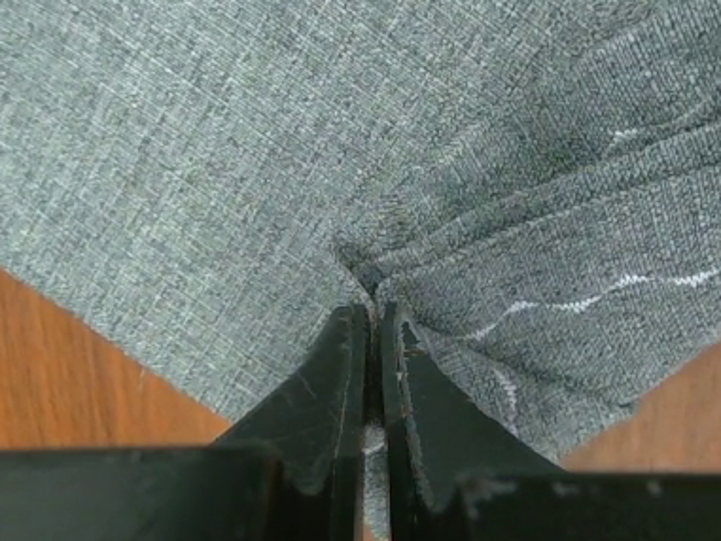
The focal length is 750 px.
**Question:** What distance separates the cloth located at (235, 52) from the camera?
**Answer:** 0.162m

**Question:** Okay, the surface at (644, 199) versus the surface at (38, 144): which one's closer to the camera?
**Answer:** The surface at (644, 199)

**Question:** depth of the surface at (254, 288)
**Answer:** 0.175m

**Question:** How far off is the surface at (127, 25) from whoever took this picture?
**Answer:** 0.164m

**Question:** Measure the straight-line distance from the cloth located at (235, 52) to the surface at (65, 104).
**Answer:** 0.043m

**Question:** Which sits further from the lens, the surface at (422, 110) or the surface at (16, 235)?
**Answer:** The surface at (16, 235)

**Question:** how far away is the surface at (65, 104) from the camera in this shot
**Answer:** 0.171m

